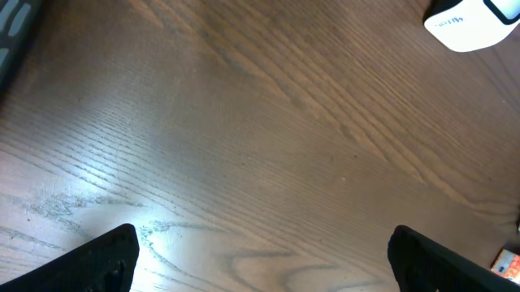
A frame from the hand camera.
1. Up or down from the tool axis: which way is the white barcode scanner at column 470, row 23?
up
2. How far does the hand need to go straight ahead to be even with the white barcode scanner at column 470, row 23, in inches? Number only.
11.1
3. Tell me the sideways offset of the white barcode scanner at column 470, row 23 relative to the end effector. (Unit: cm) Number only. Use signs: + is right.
25.4
